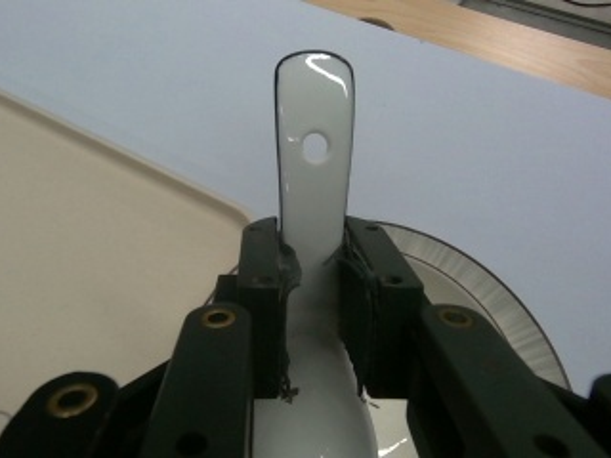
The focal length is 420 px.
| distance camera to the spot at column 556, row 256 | 11 inches |
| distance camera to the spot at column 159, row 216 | 10 inches |
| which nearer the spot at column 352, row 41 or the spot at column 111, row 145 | the spot at column 111, row 145 |
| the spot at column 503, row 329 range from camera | 8 inches |
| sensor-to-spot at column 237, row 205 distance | 10 inches |
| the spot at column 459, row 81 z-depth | 14 inches |
